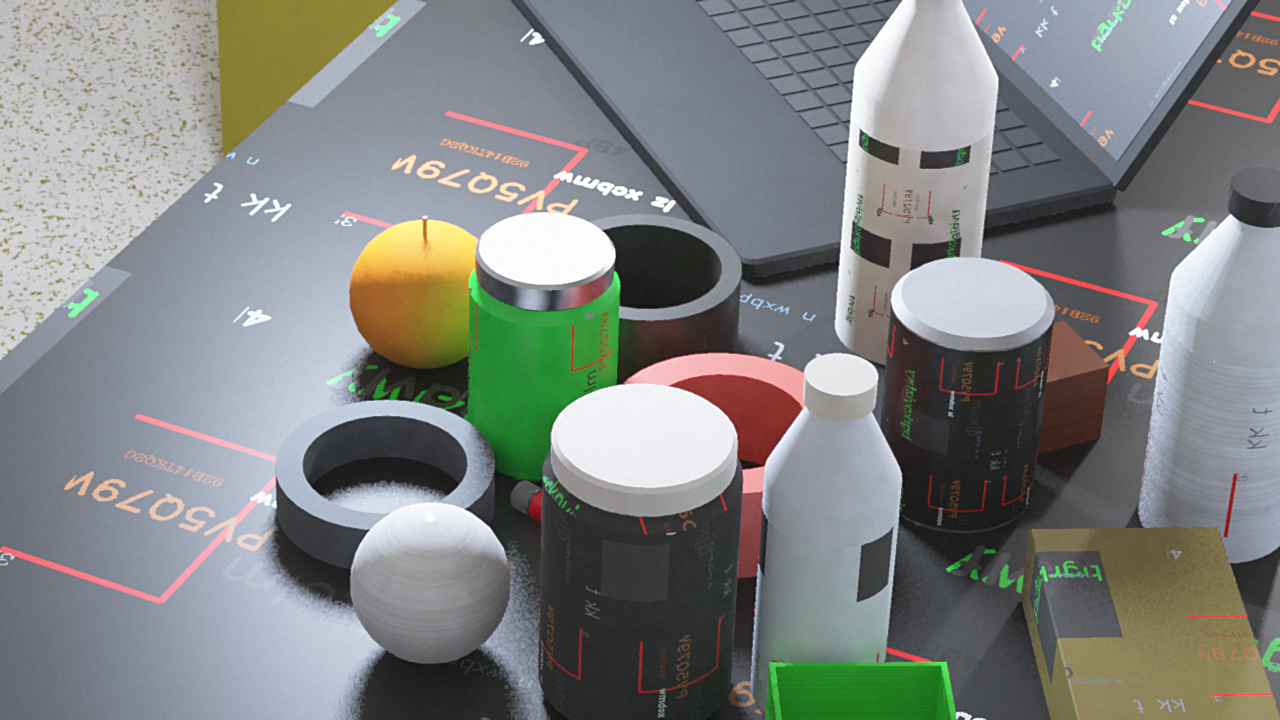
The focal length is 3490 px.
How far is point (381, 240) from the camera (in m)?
1.690
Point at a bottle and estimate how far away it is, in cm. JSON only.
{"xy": [1222, 381], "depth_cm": 155.0}
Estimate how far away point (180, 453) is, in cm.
164.8
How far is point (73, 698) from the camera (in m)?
1.500
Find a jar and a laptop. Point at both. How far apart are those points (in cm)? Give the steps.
Jar: pixel (538, 332), depth: about 158.3 cm
Laptop: pixel (787, 89), depth: about 192.3 cm
Offset across the image: about 18.7 cm
Depth offset = 192.3 - 158.3 = 34.0 cm
Distance = sqrt(offset across the image^2 + depth offset^2) = sqrt(18.7^2 + 34.0^2) = 38.8 cm
